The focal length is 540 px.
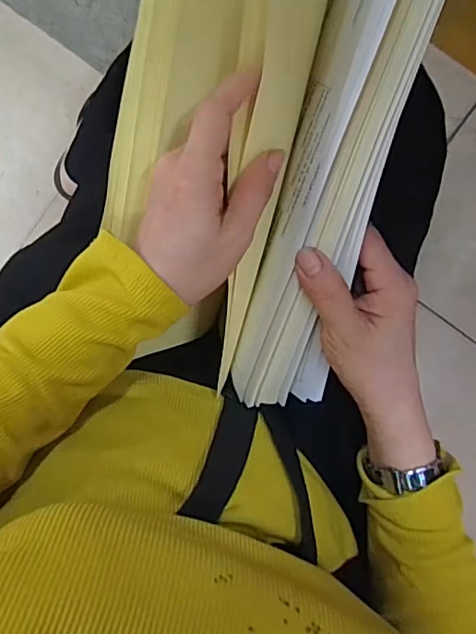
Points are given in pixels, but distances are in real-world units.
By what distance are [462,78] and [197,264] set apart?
604mm

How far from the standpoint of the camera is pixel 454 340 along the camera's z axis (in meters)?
0.759

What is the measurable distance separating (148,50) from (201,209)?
0.094 m

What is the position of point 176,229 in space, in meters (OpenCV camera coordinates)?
(-0.032, -0.047, 0.276)

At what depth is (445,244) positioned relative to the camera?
0.732m

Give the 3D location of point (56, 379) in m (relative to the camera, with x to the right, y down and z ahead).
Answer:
(-0.097, 0.032, 0.293)

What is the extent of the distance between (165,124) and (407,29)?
0.452 feet

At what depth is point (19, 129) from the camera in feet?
2.394

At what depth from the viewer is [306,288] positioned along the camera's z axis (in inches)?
12.37

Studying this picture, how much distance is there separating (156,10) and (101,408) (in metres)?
0.233

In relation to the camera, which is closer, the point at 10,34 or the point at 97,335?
the point at 97,335

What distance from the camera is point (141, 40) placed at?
0.274m

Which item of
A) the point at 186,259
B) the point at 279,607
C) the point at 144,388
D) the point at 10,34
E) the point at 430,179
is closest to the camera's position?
the point at 279,607

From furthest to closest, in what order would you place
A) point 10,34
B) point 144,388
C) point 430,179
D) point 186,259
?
1. point 10,34
2. point 430,179
3. point 144,388
4. point 186,259

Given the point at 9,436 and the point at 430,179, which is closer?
the point at 9,436

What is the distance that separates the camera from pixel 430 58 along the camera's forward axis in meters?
0.698

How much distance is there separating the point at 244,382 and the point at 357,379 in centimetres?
7.4

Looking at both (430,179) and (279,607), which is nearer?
(279,607)

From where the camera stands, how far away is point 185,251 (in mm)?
279

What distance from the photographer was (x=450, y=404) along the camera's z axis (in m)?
0.780

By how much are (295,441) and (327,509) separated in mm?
46

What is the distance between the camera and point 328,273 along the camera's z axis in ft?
1.010

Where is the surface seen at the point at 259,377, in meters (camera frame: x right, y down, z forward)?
(0.013, 0.037, 0.355)
